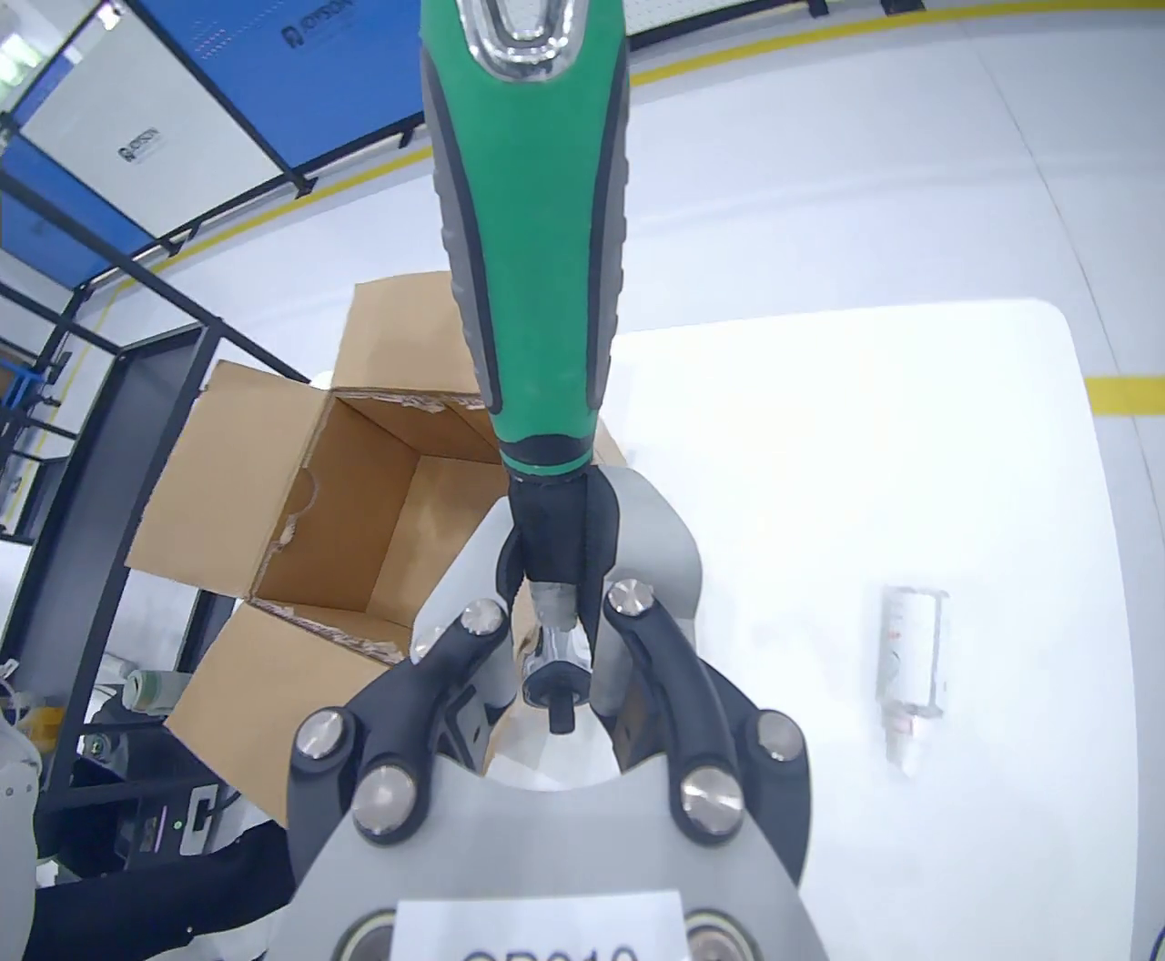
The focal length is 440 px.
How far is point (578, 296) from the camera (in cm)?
6.9
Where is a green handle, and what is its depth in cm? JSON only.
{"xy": [531, 227], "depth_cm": 6.0}
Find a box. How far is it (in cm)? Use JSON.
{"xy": [363, 511], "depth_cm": 50.9}
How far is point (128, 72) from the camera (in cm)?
183.4
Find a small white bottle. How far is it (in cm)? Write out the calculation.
Position in the image: (912, 661)
Edge pixels: (906, 773), (914, 588)
Size in pixels = √((914 − 906)² + (773 − 588)²) = 185 px
Real size ≈ 14.0 cm
Distance = focal length × real size / size in pixels = 440 × 14.0 / 185 = 33.3 cm
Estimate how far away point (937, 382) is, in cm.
39.9
